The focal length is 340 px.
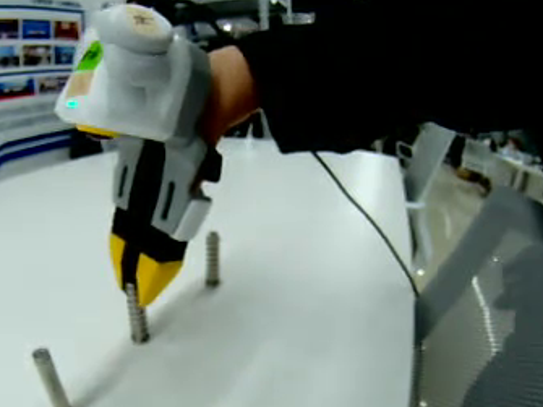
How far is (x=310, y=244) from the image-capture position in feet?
1.611

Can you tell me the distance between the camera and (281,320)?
1.010 feet

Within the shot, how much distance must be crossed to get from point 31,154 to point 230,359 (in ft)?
8.120

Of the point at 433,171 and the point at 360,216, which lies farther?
the point at 433,171

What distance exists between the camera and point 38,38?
1874 millimetres

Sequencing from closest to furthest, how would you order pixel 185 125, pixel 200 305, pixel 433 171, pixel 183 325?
1. pixel 185 125
2. pixel 183 325
3. pixel 200 305
4. pixel 433 171

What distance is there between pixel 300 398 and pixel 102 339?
17.2 cm

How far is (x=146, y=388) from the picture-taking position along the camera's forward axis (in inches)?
8.12

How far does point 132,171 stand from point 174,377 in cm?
15.5

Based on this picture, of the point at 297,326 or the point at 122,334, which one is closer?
the point at 122,334

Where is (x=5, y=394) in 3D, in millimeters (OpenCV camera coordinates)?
(-191, 135, 166)

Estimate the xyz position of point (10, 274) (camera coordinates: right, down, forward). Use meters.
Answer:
(-0.324, 0.078, 0.333)

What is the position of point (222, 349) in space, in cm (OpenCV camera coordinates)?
(-3.7, 11.8, 26.0)

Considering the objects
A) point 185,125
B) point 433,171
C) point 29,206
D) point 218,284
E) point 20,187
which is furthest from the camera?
point 433,171

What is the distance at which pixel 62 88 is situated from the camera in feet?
7.151

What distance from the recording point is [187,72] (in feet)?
0.577

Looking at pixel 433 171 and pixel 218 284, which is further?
pixel 433 171

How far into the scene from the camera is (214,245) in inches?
13.45

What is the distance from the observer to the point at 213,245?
34.1 centimetres

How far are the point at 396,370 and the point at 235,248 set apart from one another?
26.7cm

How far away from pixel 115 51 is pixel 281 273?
31.2 cm

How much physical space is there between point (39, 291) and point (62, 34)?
2.608 m

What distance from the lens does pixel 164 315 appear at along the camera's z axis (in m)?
0.295
